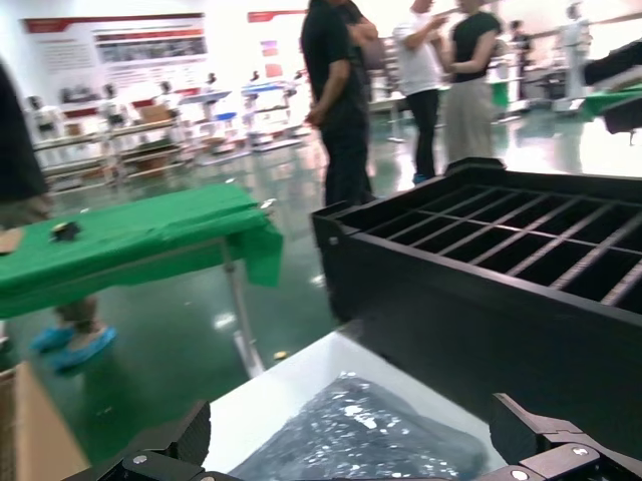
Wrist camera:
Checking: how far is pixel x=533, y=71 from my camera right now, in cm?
644
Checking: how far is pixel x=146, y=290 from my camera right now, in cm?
242
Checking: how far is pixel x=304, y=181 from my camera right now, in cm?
445
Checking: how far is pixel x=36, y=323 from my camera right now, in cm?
218
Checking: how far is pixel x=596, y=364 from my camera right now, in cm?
27
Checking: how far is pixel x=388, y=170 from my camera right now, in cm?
433
